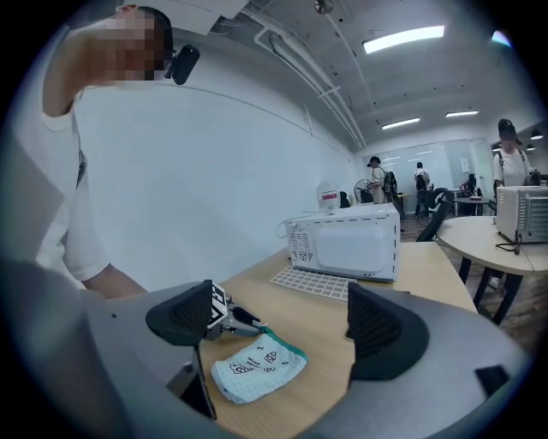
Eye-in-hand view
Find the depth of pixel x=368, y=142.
149.1 inches.
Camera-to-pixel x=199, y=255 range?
28.1 inches.
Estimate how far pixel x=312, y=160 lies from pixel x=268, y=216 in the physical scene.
49.7 inches.
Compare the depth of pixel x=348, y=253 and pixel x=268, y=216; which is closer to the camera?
Pixel x=348, y=253.
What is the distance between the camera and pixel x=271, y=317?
14.3 inches.
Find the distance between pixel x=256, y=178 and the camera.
42.0 inches.
